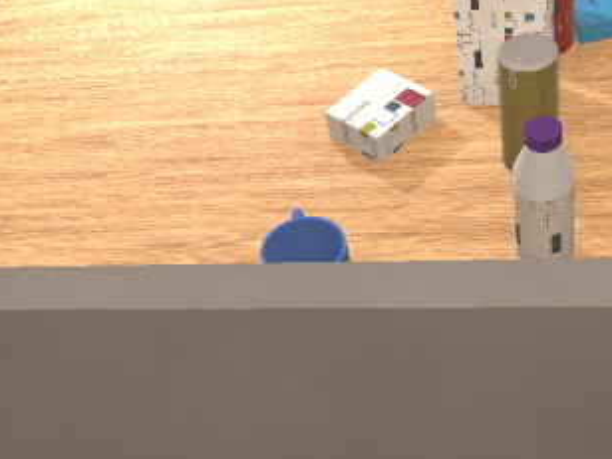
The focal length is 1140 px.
Can you tell how far the bottle located at (543,193) is from the camera (millimetres)? No need to be exact. Answer: 951 mm
Please estimate how far the can located at (525,88) lies from the bottle located at (543,193). In millimetres, please. No need to be exact. Answer: 118 mm
How far away does point (404,265) sit from the point where this was shot (millimetres)? No need to be exact. Answer: 373 mm
Between point (493,175) and point (489,76), how far is it (millimetres)? No need to be exact. Answer: 111 mm
What's the camera's distance to the can located at (525,88) (millimetres)? No need to be exact. Answer: 1022 mm
Of point (368,84) and point (507,72), which sits deeper in the scene? Answer: Point (368,84)
Tell me the distance from the camera to point (402,128). In millimetres, please. No need to be exact. Answer: 1147 mm
In this image, which is closer: point (398,326) or point (493,175)? Answer: Point (398,326)
